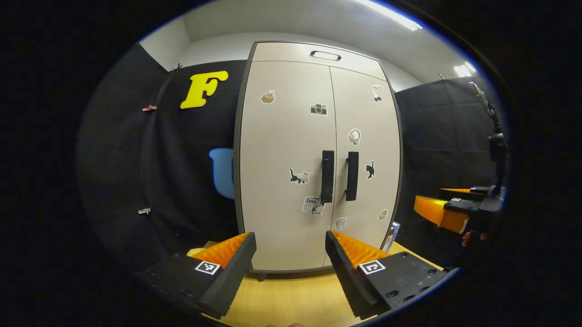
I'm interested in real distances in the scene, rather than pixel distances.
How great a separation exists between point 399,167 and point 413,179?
51.3 cm

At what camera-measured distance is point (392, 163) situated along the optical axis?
0.380m

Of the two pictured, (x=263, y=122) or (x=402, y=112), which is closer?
(x=263, y=122)

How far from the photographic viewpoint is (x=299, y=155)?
37.4 cm

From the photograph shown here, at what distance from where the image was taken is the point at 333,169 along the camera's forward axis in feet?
1.247

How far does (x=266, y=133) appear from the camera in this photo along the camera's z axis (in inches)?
14.23

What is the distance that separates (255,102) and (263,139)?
4.74 inches

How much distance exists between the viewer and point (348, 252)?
0.095 meters

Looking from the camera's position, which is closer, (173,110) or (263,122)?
(263,122)

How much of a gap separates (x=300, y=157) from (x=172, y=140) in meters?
0.777

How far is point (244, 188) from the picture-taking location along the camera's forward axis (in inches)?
14.28

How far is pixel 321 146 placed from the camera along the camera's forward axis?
37.9 centimetres

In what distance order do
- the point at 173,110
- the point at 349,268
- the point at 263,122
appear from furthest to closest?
the point at 173,110
the point at 263,122
the point at 349,268

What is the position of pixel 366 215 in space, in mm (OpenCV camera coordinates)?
(241, 179, 387)

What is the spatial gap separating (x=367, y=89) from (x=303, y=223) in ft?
1.757

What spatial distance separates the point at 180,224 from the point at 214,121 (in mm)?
762

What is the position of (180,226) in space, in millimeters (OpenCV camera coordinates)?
(-706, 452, 661)

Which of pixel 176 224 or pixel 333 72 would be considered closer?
pixel 333 72

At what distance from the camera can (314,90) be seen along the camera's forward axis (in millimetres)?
372

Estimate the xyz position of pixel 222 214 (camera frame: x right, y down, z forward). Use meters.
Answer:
(-0.389, 0.318, 0.727)

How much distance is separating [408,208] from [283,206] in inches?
34.85

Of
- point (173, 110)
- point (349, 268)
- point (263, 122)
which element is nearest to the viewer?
point (349, 268)

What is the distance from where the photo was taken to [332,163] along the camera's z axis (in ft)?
1.131
